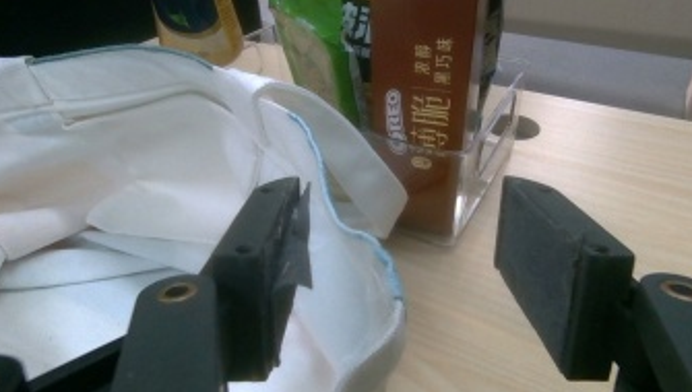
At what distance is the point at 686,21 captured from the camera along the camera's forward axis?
1185 millimetres

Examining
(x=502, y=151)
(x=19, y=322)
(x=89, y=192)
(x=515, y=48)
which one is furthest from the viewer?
(x=515, y=48)

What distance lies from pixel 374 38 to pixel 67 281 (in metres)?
0.240

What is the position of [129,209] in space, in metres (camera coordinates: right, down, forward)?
(-0.151, 0.009, 0.318)

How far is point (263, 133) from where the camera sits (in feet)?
0.622

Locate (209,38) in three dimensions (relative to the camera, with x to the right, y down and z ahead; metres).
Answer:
(-0.097, -0.113, 0.320)

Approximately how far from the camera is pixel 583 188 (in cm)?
34.0

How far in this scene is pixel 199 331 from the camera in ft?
0.194

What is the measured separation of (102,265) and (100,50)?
5.60 inches

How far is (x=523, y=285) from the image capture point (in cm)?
9.1

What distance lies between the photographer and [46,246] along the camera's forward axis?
0.996 ft

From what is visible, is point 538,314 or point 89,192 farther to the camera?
point 89,192

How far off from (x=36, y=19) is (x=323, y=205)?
134.2cm

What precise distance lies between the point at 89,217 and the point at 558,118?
0.408 meters

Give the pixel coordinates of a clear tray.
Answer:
[488,157]

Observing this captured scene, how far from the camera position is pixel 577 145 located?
15.28 inches

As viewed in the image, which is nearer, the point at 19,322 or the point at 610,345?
the point at 610,345

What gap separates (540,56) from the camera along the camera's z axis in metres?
2.047
